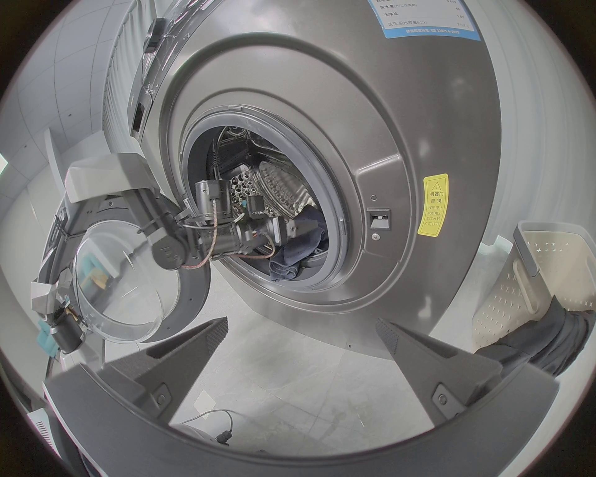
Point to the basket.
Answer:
(559, 261)

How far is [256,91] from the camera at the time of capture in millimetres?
115

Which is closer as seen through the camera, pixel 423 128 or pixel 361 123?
pixel 423 128

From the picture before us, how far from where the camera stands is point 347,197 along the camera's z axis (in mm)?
148

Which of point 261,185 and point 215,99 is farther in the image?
point 261,185

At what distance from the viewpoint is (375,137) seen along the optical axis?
100 millimetres

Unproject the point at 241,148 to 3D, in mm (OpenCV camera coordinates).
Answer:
(-180, -283, 456)

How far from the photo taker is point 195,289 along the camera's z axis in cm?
37.9

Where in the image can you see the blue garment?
[298, 249]

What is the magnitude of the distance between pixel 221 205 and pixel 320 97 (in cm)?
19.1

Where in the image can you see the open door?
(124, 286)

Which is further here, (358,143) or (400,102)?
(358,143)

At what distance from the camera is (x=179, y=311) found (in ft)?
1.19

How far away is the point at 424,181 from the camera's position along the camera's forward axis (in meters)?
0.10

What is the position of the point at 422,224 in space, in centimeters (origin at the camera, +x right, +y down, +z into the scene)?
(10.6, -1.2, 11.7)

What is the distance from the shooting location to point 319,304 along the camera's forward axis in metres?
0.31

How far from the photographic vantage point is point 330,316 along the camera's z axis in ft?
1.02

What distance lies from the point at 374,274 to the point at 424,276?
0.06 metres

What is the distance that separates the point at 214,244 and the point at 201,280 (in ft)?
0.78

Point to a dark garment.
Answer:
(547, 335)

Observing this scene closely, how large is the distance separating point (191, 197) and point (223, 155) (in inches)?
8.04
